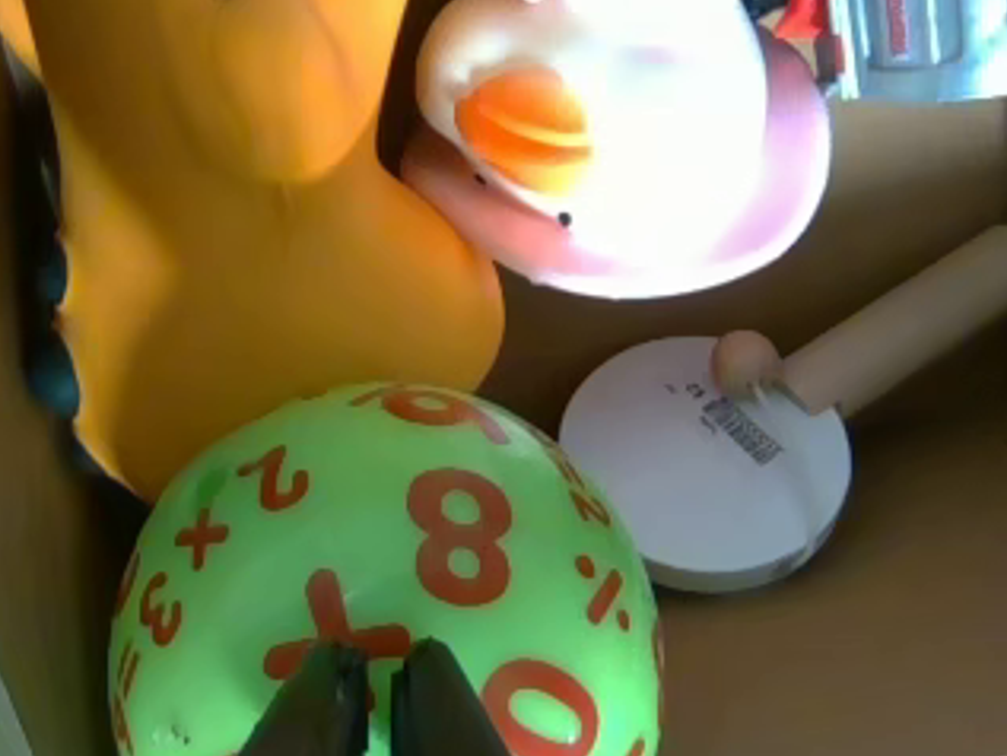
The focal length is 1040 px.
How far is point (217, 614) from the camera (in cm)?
10.2
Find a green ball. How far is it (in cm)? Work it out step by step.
Location: (385, 522)
Edge pixels: (112, 643), (659, 643)
Apparent size = 659 - 112 = 547 px
True size ≈ 5.8 cm
Depth = focal length * true size / apparent size = 1040 * 5.8 / 547 = 11.0 cm
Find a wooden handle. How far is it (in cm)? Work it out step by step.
Location: (983, 281)
Edge pixels: (897, 290), (938, 354)
Apparent size = sqrt((938 - 897)^2 + (354 - 290)^2) = 76 px
True size ≈ 1.4 cm
Depth = focal length * true size / apparent size = 1040 * 1.4 / 76 = 19.2 cm
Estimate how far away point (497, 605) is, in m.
0.097
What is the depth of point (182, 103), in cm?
12.1
